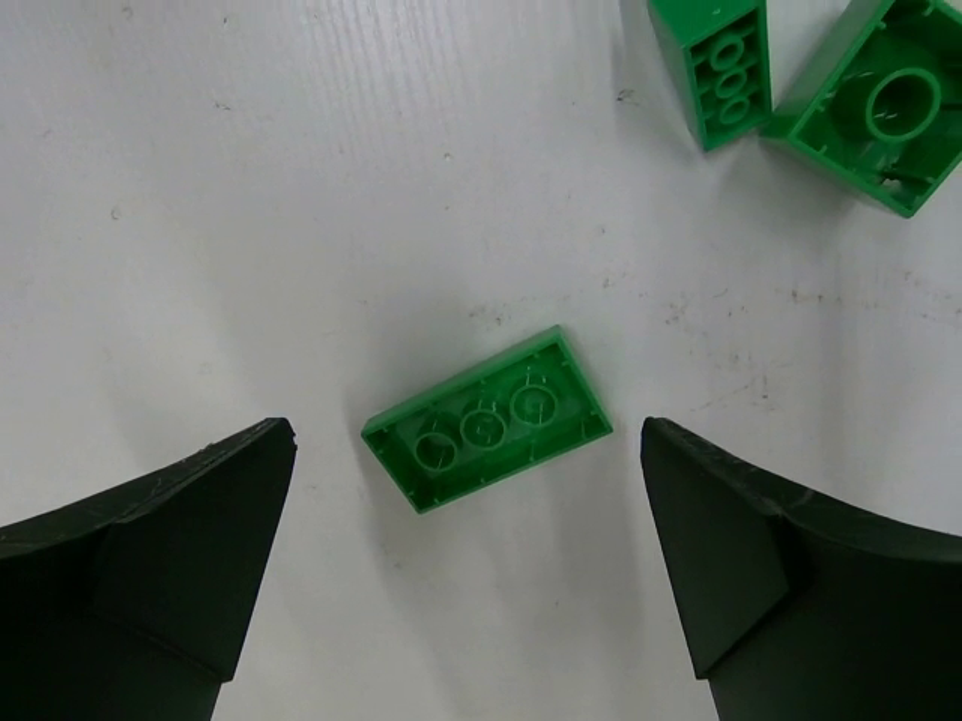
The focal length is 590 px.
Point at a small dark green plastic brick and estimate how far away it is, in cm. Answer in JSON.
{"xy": [516, 412], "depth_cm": 16.0}
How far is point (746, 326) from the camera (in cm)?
15.5
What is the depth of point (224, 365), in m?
0.18
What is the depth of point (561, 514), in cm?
18.5
